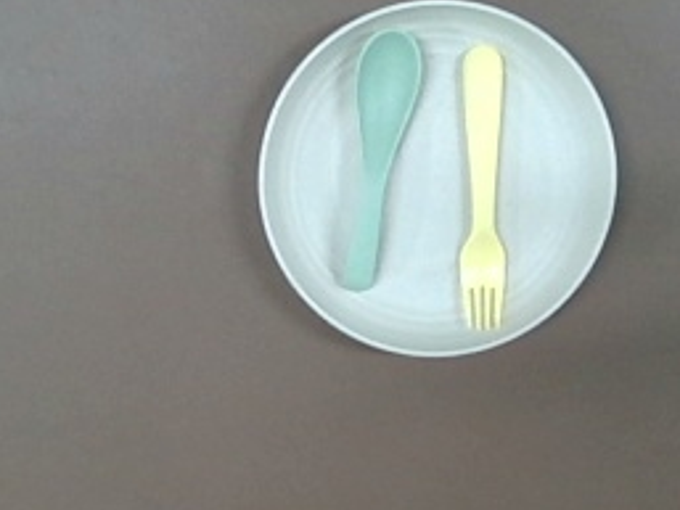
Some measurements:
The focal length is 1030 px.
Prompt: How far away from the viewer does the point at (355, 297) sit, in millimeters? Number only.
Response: 599

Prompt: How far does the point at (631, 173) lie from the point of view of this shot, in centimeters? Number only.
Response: 59.7

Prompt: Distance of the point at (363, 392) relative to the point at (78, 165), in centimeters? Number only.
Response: 21.3

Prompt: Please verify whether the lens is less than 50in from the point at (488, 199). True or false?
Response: True.

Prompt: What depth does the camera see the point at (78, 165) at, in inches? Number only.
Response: 23.2

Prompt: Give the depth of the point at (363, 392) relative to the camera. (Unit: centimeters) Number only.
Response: 61.1

